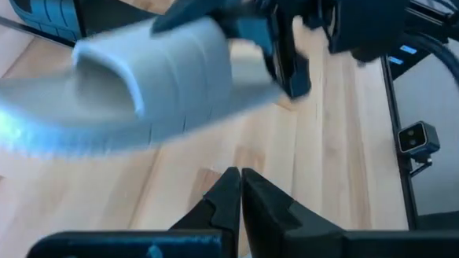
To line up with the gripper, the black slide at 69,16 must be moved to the right in this image.
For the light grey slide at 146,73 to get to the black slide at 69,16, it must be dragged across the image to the left.
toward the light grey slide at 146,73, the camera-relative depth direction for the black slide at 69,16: closer
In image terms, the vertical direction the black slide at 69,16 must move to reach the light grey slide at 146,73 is down.
